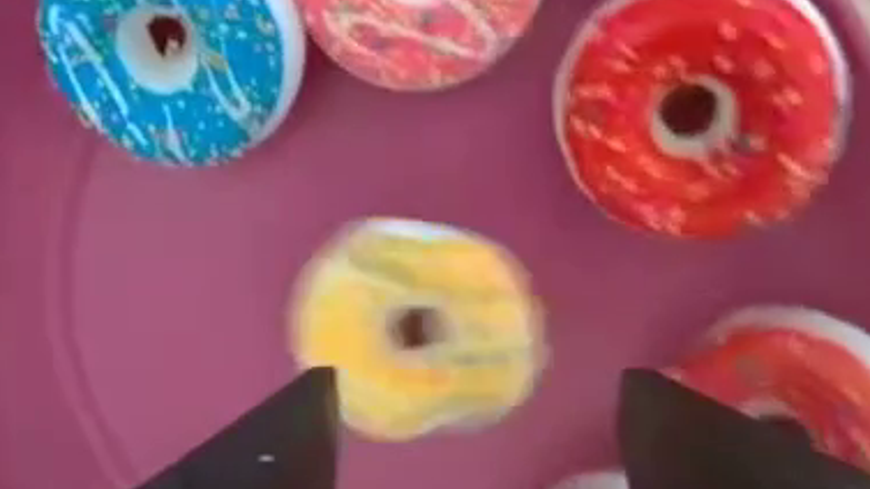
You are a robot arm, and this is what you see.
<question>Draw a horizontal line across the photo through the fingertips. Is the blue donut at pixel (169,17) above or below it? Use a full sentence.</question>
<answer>In the photo, the blue donut at pixel (169,17) is above the fingertips.</answer>
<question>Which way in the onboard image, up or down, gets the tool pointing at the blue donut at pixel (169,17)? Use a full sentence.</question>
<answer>As shown by the wrist cam, the gripper reaches the blue donut at pixel (169,17) in aim by moving up.</answer>
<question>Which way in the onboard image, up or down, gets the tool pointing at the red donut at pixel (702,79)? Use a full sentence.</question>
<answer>As shown by the wrist cam, the gripper reaches the red donut at pixel (702,79) in aim by moving up.</answer>
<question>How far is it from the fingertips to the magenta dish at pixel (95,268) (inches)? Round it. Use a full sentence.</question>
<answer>The distance separating the magenta dish from the fingertips is 4 inches.</answer>
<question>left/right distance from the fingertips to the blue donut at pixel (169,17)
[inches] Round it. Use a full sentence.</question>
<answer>The side-to-side move that centers the gripper on the blue donut at pixel (169,17) is 2 inches to the left.</answer>
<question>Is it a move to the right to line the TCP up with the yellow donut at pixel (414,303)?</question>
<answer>No.</answer>
